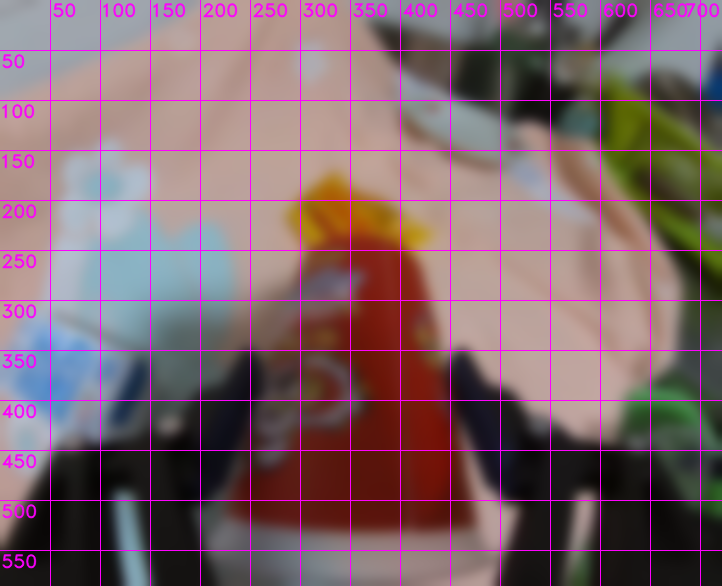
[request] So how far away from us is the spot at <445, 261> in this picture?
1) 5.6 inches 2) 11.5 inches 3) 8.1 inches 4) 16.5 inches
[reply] 2
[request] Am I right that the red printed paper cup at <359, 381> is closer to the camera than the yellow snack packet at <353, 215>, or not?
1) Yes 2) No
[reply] 1
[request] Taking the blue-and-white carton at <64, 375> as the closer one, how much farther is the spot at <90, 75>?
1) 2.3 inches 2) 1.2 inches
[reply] 1
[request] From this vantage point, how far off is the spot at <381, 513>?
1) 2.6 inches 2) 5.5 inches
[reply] 1
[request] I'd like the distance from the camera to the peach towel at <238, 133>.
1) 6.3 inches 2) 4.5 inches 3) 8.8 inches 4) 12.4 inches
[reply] 4
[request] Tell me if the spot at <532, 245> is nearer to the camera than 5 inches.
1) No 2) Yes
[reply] 1
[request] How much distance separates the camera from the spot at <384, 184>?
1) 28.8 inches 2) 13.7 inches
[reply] 2
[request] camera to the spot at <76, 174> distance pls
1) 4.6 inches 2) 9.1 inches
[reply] 2
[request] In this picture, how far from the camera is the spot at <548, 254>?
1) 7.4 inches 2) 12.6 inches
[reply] 2
